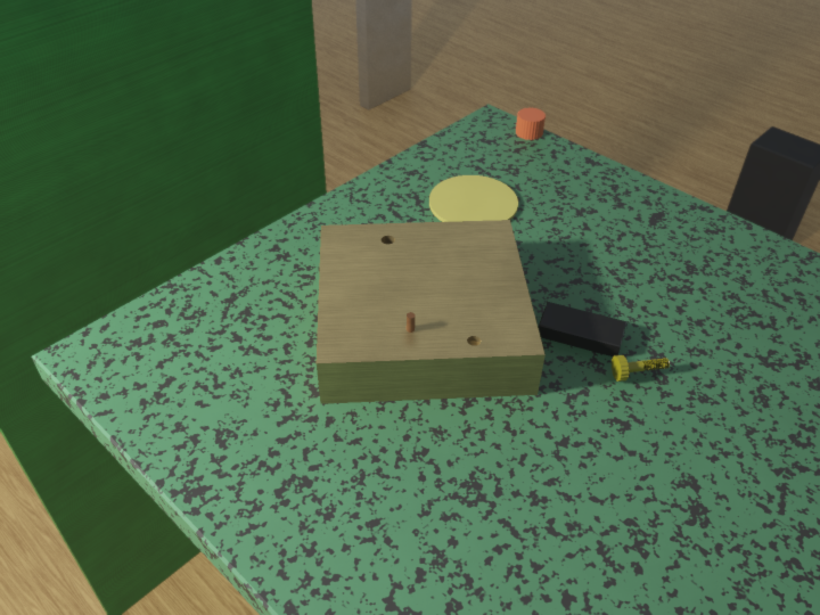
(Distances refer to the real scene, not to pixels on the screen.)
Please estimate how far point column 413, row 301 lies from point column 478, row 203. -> 196 mm.
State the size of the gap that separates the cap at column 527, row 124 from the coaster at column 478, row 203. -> 92 mm.
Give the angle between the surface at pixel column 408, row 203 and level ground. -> 0 degrees.
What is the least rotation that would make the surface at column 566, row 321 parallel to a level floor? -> 0 degrees.
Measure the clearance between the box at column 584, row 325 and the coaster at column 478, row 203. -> 117 mm.
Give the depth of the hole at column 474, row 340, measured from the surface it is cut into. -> 5 mm.
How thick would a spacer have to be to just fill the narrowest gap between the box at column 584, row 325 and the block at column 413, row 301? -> 10 mm.
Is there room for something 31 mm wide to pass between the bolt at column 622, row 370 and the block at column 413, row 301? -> Yes.
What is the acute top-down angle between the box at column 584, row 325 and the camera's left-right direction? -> 21 degrees.
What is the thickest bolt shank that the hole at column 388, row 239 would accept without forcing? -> 12 mm.
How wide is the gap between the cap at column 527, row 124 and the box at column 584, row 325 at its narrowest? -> 270 mm.
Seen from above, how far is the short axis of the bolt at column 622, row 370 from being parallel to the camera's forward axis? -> 9 degrees.
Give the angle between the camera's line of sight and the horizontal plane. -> 43 degrees.
